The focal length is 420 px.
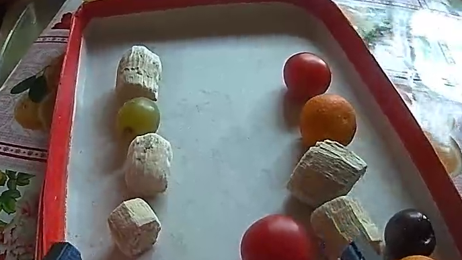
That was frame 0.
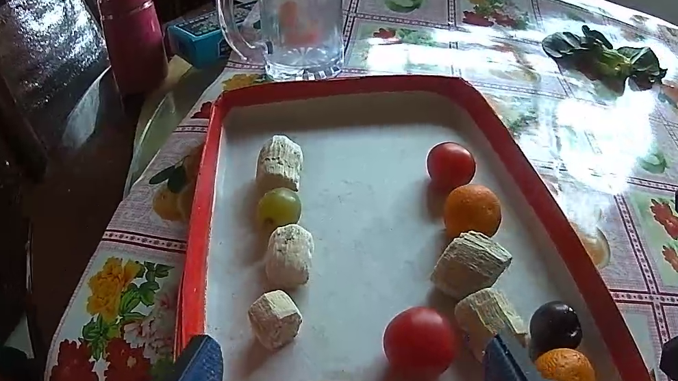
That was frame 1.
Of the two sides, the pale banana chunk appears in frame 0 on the right.
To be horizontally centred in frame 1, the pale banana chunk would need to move left.
